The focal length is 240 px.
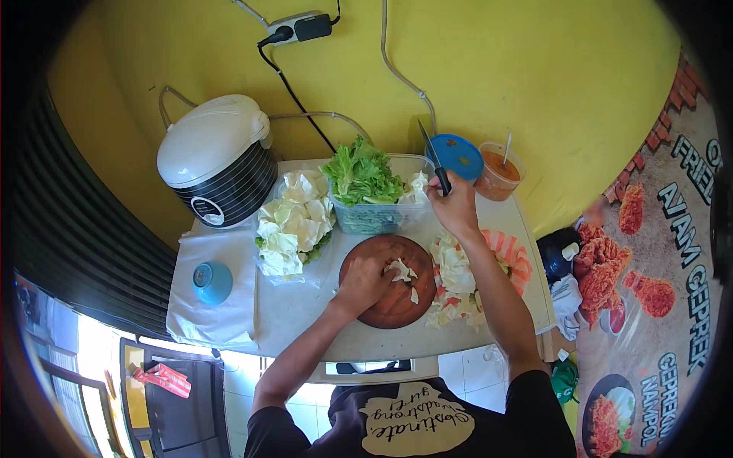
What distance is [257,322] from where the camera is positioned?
402 mm

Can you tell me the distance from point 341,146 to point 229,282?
366mm

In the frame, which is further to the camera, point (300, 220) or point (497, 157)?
point (497, 157)

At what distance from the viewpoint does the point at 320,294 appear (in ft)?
1.445

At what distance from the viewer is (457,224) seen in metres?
0.352

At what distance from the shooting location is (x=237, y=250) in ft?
1.563

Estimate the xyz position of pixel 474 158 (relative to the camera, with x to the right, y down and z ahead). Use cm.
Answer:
(25.3, -16.4, 52.0)

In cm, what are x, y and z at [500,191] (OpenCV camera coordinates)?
(33.4, -8.9, 53.8)

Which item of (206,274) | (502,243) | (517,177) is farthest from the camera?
(517,177)

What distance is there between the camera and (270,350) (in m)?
0.378

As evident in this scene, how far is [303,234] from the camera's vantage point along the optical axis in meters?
0.412

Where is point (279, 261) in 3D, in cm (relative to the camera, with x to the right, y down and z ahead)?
(-16.9, 6.6, 40.3)

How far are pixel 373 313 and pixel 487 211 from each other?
0.427 meters

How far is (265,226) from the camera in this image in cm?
42.2

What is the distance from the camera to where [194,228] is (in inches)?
19.54

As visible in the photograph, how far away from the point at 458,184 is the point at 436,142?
22.9 centimetres

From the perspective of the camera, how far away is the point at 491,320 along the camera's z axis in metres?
0.326

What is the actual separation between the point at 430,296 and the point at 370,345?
14.9cm

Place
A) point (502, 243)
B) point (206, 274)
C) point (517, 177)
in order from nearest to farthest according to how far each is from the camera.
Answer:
point (206, 274) → point (502, 243) → point (517, 177)

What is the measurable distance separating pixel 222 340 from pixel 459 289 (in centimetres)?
48.4

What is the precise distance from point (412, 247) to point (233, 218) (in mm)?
389

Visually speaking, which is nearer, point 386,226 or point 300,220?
point 300,220
